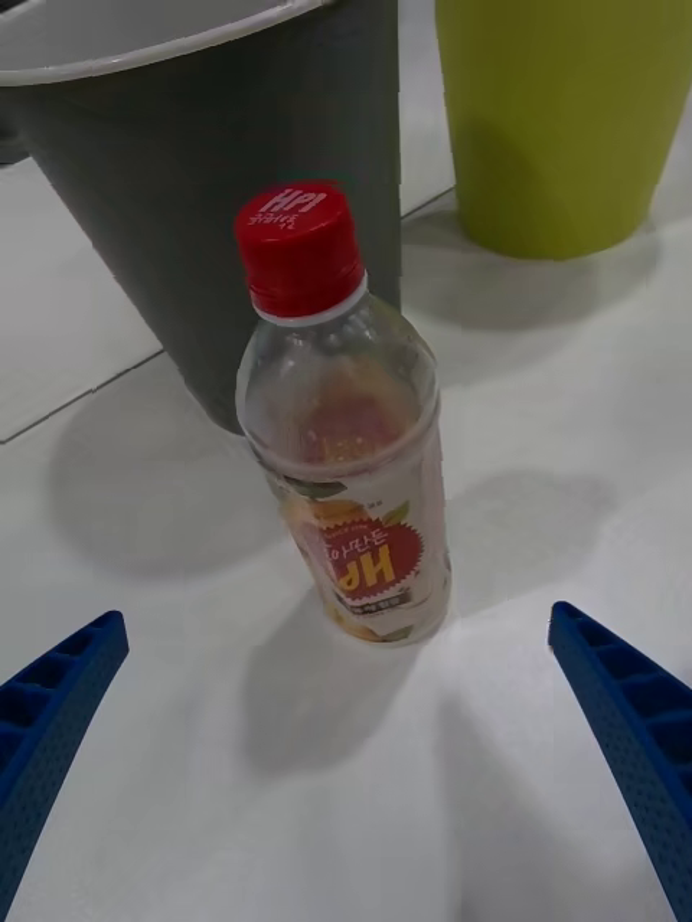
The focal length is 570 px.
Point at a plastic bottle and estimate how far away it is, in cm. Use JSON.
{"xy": [342, 411], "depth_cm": 16.4}
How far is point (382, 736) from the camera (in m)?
0.260
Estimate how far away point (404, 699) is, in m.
0.268
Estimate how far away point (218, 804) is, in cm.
25.5
